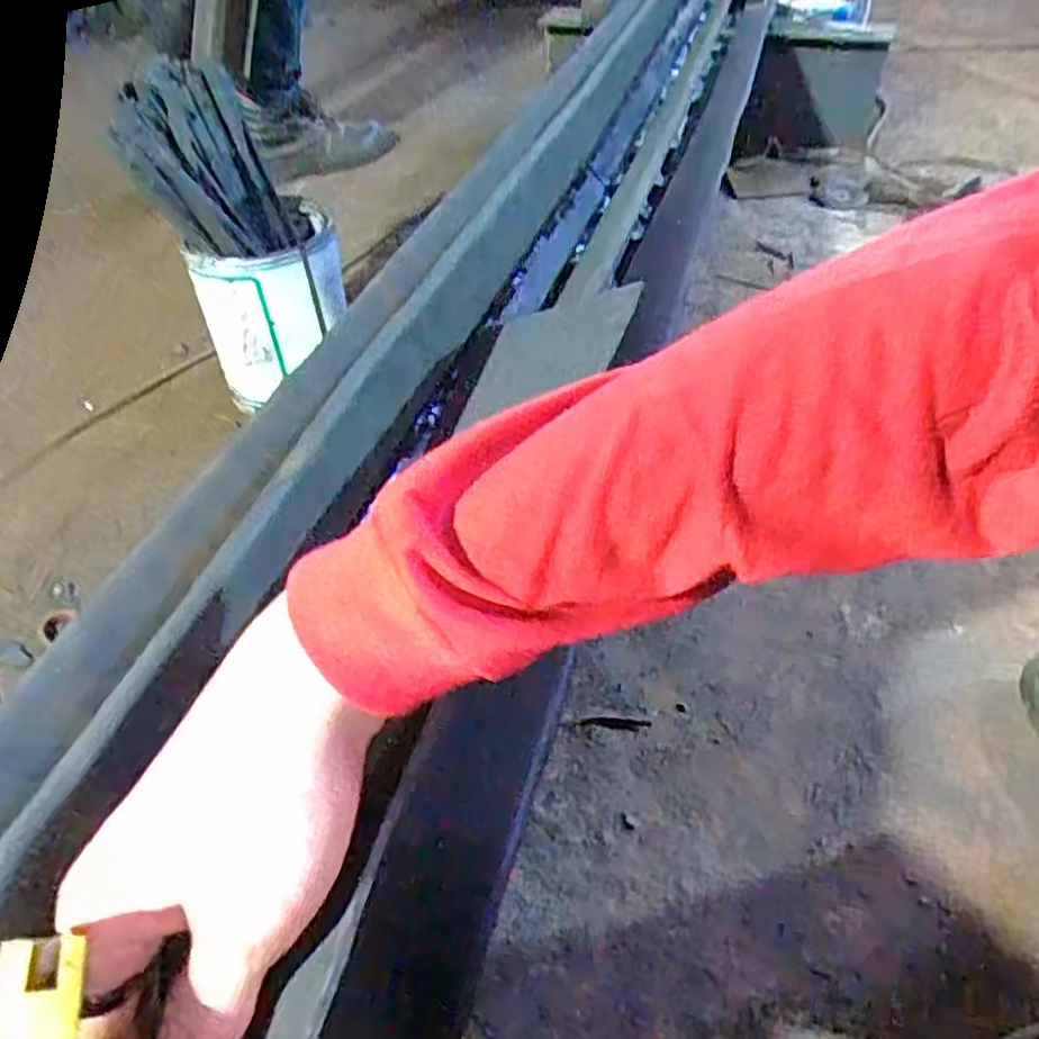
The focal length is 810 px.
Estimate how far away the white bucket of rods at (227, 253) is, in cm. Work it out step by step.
Edge pixels: (153, 58), (299, 367)
Real size: about 36.1 cm
Apparent size = sqrt((299 - 153)^2 + (367 - 58)^2) = 342 px
Distance = focal length * real size / apparent size = 810 * 36.1 / 342 = 85.5 cm
